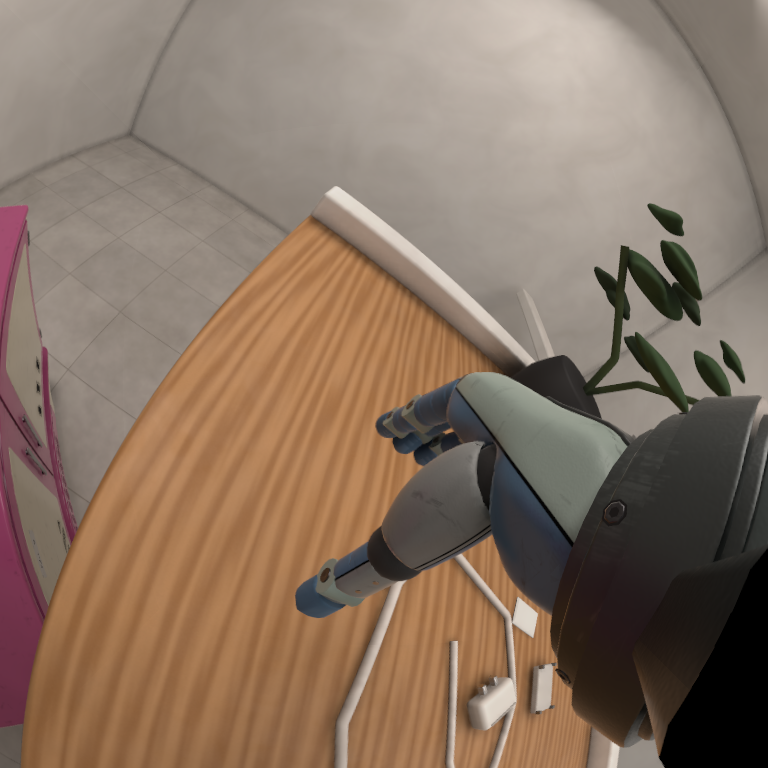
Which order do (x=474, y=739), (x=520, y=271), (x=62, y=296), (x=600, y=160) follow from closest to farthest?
(x=474, y=739) < (x=62, y=296) < (x=600, y=160) < (x=520, y=271)

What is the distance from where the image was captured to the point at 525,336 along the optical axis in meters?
2.074

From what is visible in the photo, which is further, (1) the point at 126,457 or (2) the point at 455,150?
(2) the point at 455,150

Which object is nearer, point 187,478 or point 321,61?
point 187,478

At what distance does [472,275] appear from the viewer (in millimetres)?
1832

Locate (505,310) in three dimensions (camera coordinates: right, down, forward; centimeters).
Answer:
(76.3, -46.2, 196.2)

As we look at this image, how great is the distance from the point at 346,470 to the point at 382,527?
27.5 cm

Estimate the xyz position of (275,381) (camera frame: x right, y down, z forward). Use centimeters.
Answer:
(-11.8, -0.3, 35.0)

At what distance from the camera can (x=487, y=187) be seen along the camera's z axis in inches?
56.95

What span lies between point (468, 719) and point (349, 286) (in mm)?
665

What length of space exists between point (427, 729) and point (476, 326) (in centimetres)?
71.9

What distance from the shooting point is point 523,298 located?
172.1 centimetres

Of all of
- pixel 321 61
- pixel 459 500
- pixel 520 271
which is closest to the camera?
pixel 459 500

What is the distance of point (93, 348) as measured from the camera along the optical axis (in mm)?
794

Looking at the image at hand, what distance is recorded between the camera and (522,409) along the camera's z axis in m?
0.077

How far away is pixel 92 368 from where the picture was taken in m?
0.770

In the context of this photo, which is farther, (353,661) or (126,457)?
(353,661)

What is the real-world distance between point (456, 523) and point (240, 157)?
205.7cm

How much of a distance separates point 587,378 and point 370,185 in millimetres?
2002

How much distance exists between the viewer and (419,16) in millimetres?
836

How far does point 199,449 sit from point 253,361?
0.393ft

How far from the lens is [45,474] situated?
1.192ft

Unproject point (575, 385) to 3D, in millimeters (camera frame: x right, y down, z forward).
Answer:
(381, 3, 588)
